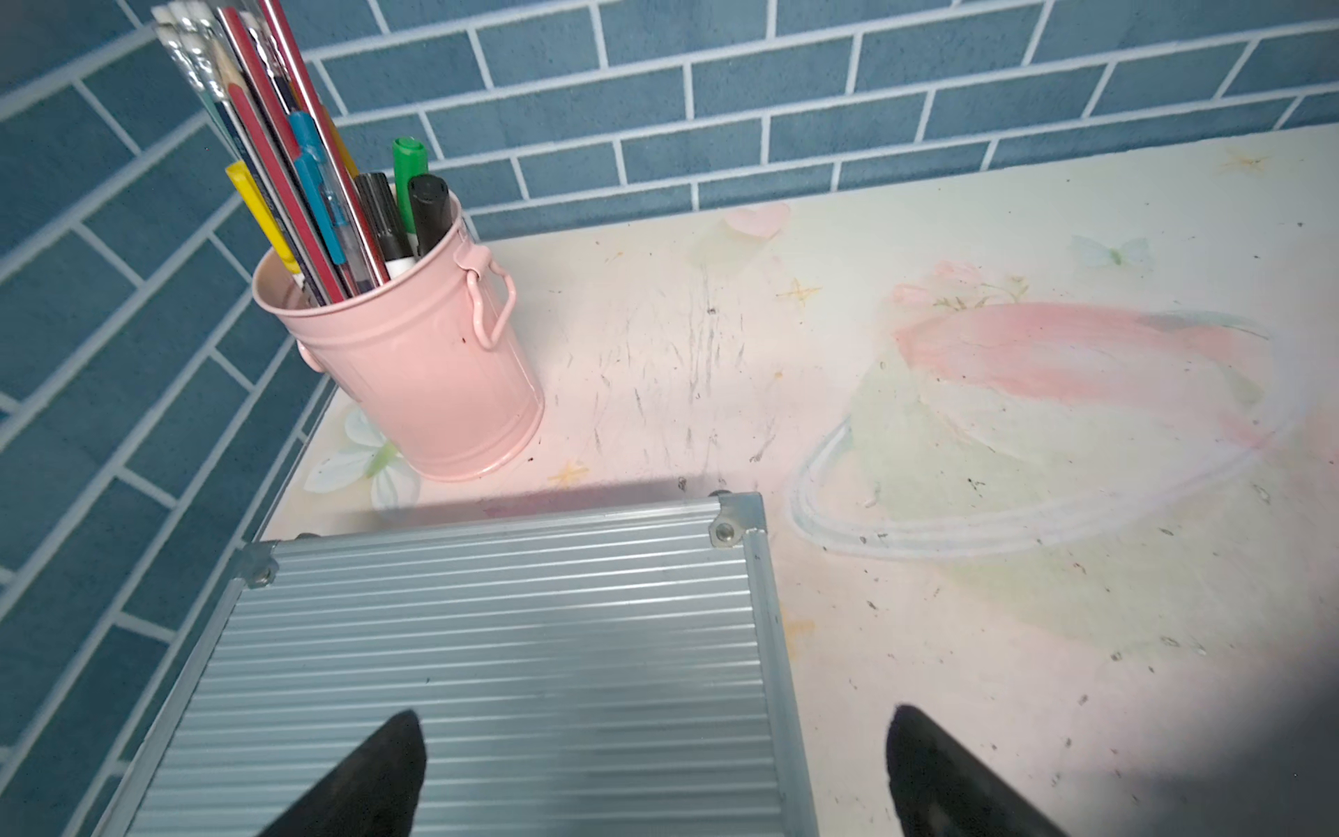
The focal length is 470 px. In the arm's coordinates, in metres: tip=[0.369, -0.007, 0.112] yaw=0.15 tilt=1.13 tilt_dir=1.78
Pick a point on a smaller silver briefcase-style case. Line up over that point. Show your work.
Smaller silver briefcase-style case: pixel (507, 651)
Where the gripper would land: (682, 735)
Error right in the picture ≈ -0.061 m
Error up in the picture ≈ 0.025 m
Picture right, in the arm's axes = (cos(yaw), sin(yaw)) = (cos(0.15), sin(0.15)) = (0.989, 0.149)
Picture up, in the arm's axes = (-sin(yaw), cos(yaw)) = (-0.149, 0.989)
Move = error right × picture right + error up × picture up = -0.061 × (0.989, 0.149) + 0.025 × (-0.149, 0.989) = (-0.064, 0.016) m
New position = tip + move = (0.369, -0.007) + (-0.064, 0.016) = (0.305, 0.009) m
Distance to move = √((-0.064)² + 0.016²) = 0.066 m
Already lined up (within 0.02 m)? 0.066 ≥ 0.02, so no
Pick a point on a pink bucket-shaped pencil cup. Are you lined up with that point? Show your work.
Pink bucket-shaped pencil cup: pixel (436, 378)
Where the gripper would land: (682, 735)
Error right in the picture ≈ -0.110 m
Error up in the picture ≈ 0.135 m
Picture right, in the arm's axes = (cos(yaw), sin(yaw)) = (cos(0.15), sin(0.15)) = (0.989, 0.149)
Picture up, in the arm's axes = (-sin(yaw), cos(yaw)) = (-0.149, 0.989)
Move = error right × picture right + error up × picture up = -0.110 × (0.989, 0.149) + 0.135 × (-0.149, 0.989) = (-0.129, 0.117) m
New position = tip + move = (0.369, -0.007) + (-0.129, 0.117) = (0.240, 0.110) m
Distance to move = √((-0.129)² + 0.117²) = 0.174 m
Lined up (within 0.02 m)? 0.174 ≥ 0.02, so no
